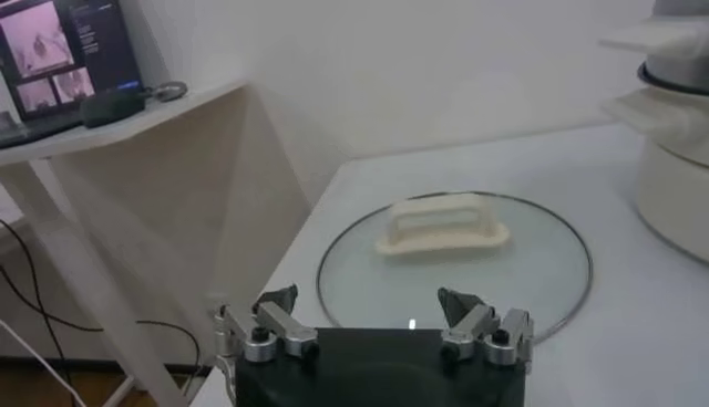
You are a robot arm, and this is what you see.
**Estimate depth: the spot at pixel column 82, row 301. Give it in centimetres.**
About 95.3 cm.

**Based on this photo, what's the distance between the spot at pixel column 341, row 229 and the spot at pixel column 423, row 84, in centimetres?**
About 32.3 cm.

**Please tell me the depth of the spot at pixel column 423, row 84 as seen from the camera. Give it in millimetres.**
About 656 mm.

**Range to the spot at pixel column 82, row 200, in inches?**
About 39.3 in.

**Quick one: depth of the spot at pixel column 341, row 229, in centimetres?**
About 51.1 cm.

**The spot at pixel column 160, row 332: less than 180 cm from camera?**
Yes.

